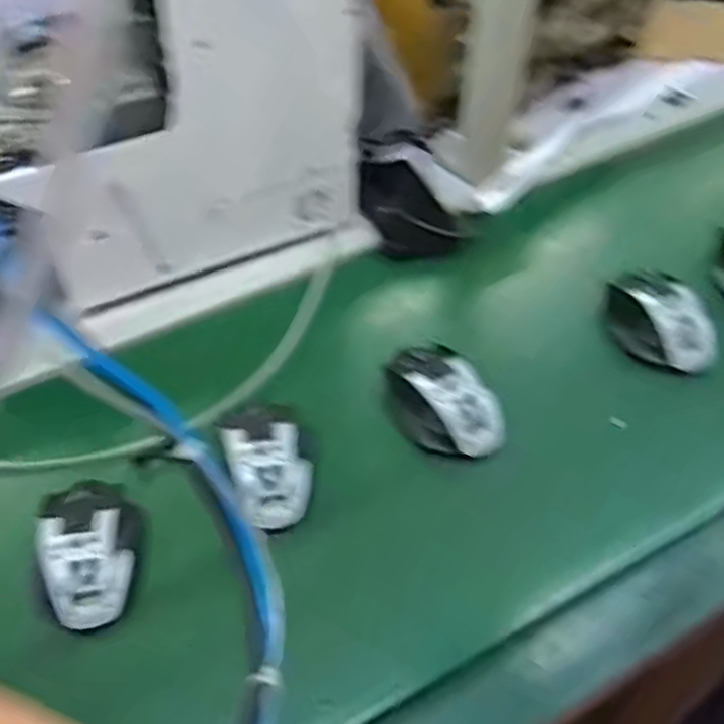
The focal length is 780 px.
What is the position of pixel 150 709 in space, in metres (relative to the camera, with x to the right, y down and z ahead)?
(-0.144, 0.236, 0.499)

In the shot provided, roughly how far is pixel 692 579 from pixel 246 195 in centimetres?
47.5

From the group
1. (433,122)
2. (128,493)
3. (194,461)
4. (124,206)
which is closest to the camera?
(194,461)

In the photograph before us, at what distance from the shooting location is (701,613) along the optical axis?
52.6 cm

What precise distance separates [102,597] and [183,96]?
0.404 meters

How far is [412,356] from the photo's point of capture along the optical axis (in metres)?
0.673

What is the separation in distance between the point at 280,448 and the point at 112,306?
248mm

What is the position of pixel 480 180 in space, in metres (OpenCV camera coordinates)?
(0.120, -0.188, 0.865)

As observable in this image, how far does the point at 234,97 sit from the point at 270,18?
6.5 cm

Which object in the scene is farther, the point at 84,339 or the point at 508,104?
the point at 508,104

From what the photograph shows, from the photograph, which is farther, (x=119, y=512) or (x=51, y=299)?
(x=51, y=299)

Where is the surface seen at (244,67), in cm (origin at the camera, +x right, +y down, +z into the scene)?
(-9.9, -23.8, 65.9)

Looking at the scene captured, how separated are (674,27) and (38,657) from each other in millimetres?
1168

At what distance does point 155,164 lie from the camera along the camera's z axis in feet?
2.200

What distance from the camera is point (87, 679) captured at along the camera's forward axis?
1.636 feet

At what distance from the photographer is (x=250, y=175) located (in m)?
0.706

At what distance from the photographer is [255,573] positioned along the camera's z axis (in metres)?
0.350

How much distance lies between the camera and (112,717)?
0.493m

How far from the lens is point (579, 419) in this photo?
0.674 meters

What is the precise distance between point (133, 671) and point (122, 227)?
0.381 metres

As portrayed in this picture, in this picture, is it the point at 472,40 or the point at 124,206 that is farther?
the point at 472,40

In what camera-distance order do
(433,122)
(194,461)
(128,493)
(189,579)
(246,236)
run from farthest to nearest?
(433,122) > (246,236) > (128,493) > (189,579) > (194,461)

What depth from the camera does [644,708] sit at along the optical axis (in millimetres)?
1105
